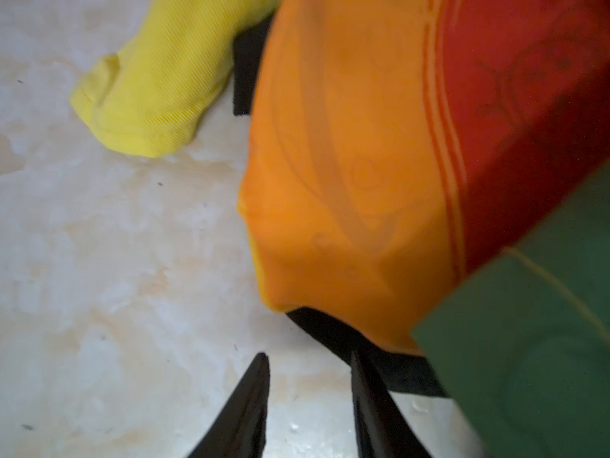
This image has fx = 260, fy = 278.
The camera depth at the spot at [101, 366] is 0.139 metres.
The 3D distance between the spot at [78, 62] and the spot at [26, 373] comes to 0.165 metres.
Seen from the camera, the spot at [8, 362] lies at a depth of 0.144 metres.
